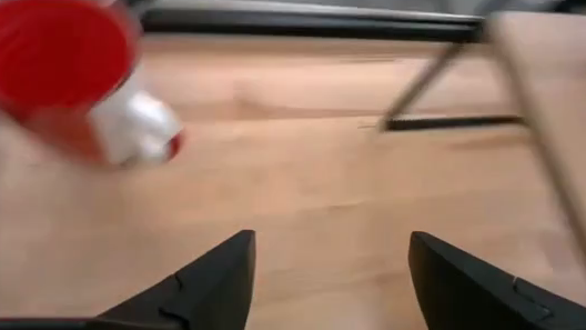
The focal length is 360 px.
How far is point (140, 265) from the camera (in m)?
0.253
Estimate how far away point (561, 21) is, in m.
0.229
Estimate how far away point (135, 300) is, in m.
0.065
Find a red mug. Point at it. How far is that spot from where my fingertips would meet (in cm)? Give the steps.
Where the fingertips would meet: at (339, 249), depth ≈ 11.0 cm
Red mug: at (46, 53), depth ≈ 20.5 cm
Ahead = object depth − fingertip depth = 20.5 − 11.0 = 9.5 cm
Right of the fingertips ≈ -16.0 cm
Down from the fingertips ≈ -9.5 cm
Distance = √(ahead² + right² + down²) = √(9.5² + (-16.0)² + (-9.5)²) = 20.9 cm
